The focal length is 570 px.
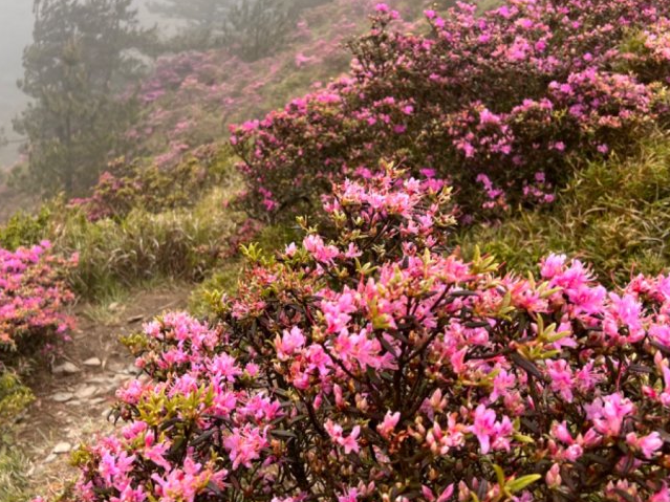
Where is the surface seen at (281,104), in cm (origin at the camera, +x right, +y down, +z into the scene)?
(-156, -421, 1613)

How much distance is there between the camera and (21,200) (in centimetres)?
1960

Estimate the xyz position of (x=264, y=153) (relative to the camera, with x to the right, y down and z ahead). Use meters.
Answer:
(-0.74, -1.01, 5.84)

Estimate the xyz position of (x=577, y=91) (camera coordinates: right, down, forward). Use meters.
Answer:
(2.00, -1.33, 4.88)

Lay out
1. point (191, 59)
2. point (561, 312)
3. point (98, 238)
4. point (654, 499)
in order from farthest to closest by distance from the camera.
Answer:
point (191, 59) > point (98, 238) > point (561, 312) > point (654, 499)

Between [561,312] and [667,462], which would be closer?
[667,462]

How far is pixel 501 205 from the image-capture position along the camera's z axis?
4.77m

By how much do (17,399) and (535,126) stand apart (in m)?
4.47

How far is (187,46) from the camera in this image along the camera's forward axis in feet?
80.3

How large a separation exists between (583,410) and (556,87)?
3.93m

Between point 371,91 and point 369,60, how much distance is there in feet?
1.71

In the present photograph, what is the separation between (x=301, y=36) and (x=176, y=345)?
69.2 feet

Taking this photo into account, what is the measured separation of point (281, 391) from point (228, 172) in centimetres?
746

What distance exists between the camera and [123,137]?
1707cm

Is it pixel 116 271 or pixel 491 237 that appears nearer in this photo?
pixel 491 237

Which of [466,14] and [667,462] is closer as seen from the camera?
[667,462]

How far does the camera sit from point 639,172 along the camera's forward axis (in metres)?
4.46

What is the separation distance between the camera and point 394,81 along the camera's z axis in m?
5.70

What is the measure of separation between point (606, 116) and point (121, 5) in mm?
22964

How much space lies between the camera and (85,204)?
871 centimetres

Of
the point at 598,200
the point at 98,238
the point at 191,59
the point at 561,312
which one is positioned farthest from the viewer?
the point at 191,59

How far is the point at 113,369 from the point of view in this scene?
4.67 metres

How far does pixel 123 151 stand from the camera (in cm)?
1652
